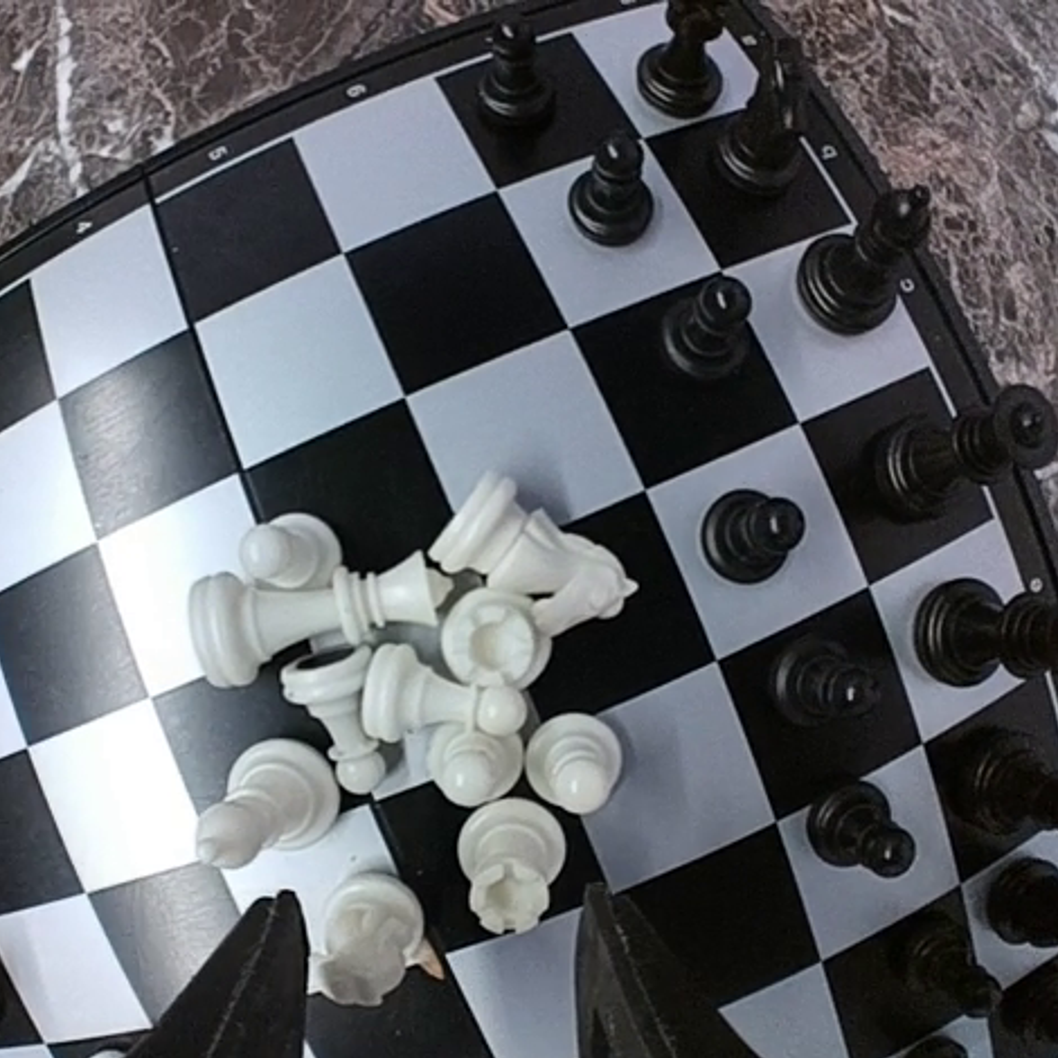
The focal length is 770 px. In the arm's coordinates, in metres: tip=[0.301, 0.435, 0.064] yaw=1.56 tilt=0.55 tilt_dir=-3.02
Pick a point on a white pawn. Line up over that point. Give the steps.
White pawn: pixel (282, 800)
Spot straight below the gripper: (456, 866)
Error right in the picture ≈ -0.027 m
Error up in the picture ≈ 0.014 m
Picture right, in the arm's axes = (cos(yaw), sin(yaw)) = (cos(1.56), sin(1.56)) = (0.011, 1.000)
Picture up, in the arm's axes = (-sin(yaw), cos(yaw)) = (-1.000, 0.011)
Move = error right * picture right + error up * picture up = -0.027 * (0.011, 1.000) + 0.014 * (-1.000, 0.011) = (-0.014, -0.027) m
Goal = tip + move = (0.301, 0.435) + (-0.014, -0.027) = (0.287, 0.408) m
Length of the move = sqrt((-0.014)^2 + (-0.027)^2) = 0.030 m
Lined up before moving (within 0.02 m)? 0.030 >= 0.02, so no
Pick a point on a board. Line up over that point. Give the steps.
Board: pixel (341, 309)
Spot straight below the gripper: (456, 866)
Error right in the picture ≈ -0.020 m
Error up in the picture ≈ 0.099 m
Picture right, in the arm's axes = (cos(yaw), sin(yaw)) = (cos(1.56), sin(1.56)) = (0.011, 1.000)
Picture up, in the arm's axes = (-sin(yaw), cos(yaw)) = (-1.000, 0.011)
Move = error right * picture right + error up * picture up = -0.020 * (0.011, 1.000) + 0.099 * (-1.000, 0.011) = (-0.099, -0.019) m
Goal = tip + move = (0.301, 0.435) + (-0.099, -0.019) = (0.202, 0.416) m
Length of the move = sqrt((-0.099)^2 + (-0.019)^2) = 0.101 m
Lined up before moving (within 0.02 m)? 0.101 >= 0.02, so no
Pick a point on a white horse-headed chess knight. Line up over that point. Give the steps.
White horse-headed chess knight: pixel (521, 552)
Spot straight below the gripper: (456, 866)
Error right in the picture ≈ 0.011 m
Error up in the picture ≈ 0.053 m
Picture right, in the arm's axes = (cos(yaw), sin(yaw)) = (cos(1.56), sin(1.56)) = (0.011, 1.000)
Picture up, in the arm's axes = (-sin(yaw), cos(yaw)) = (-1.000, 0.011)
Move = error right * picture right + error up * picture up = 0.011 * (0.011, 1.000) + 0.053 * (-1.000, 0.011) = (-0.053, 0.012) m
Goal = tip + move = (0.301, 0.435) + (-0.053, 0.012) = (0.248, 0.447) m
Length of the move = sqrt((-0.053)^2 + 0.012^2) = 0.054 m
Lined up before moving (within 0.02 m)? 0.054 >= 0.02, so no
